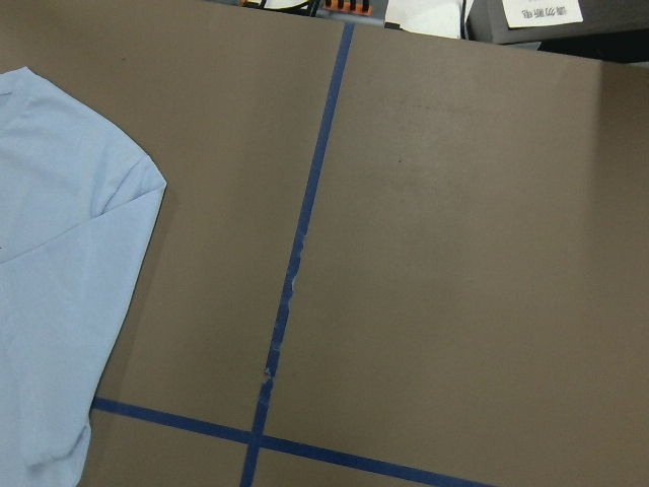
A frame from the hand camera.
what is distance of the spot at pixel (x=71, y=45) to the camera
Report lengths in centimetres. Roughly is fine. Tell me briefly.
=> In camera coordinates, the spot at pixel (x=71, y=45) has a depth of 48 centimeters.
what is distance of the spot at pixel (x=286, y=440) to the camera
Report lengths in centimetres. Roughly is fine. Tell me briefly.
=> In camera coordinates, the spot at pixel (x=286, y=440) has a depth of 39 centimeters.
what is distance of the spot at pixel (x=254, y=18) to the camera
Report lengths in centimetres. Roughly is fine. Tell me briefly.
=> In camera coordinates, the spot at pixel (x=254, y=18) has a depth of 48 centimeters.
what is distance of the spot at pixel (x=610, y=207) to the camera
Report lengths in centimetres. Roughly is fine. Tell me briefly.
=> In camera coordinates, the spot at pixel (x=610, y=207) has a depth of 42 centimeters.
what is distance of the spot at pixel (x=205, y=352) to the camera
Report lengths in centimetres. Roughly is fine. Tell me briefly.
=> In camera coordinates, the spot at pixel (x=205, y=352) has a depth of 41 centimeters.
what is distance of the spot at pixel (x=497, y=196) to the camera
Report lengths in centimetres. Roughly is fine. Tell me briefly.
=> In camera coordinates, the spot at pixel (x=497, y=196) has a depth of 43 centimeters.
